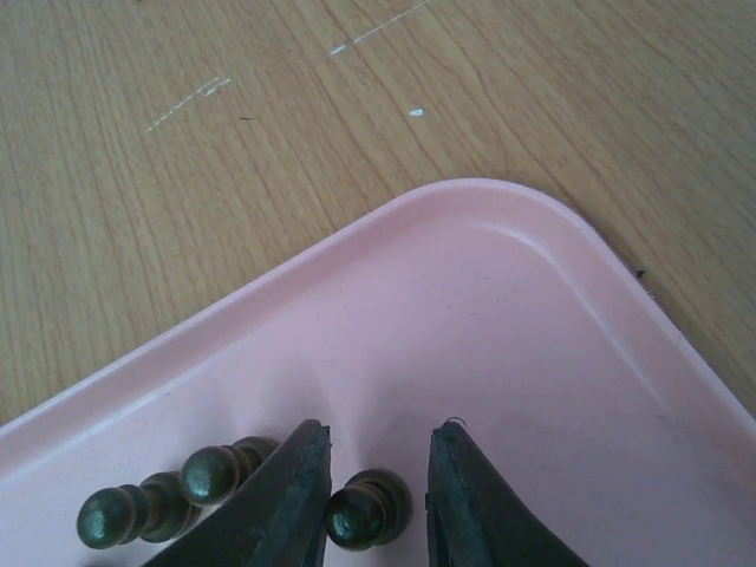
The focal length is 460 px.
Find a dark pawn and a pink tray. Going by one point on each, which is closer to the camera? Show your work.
Dark pawn: pixel (369, 513), depth ≈ 8.5 cm
Pink tray: pixel (470, 301), depth ≈ 11.5 cm
Compare the depths: 8.5 < 11.5
Closer to the camera: dark pawn
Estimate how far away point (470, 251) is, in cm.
12.0
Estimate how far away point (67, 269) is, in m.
0.147
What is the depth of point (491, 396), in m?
0.108
